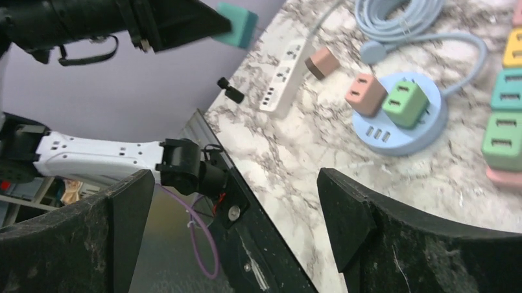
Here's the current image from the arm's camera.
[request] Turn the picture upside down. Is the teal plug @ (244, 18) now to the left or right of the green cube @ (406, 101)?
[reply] Right.
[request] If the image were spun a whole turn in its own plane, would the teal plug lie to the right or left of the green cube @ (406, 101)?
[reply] Left.
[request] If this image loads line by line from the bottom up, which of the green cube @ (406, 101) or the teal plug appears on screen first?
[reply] The green cube.
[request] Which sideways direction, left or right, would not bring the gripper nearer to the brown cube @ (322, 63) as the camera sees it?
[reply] Left.
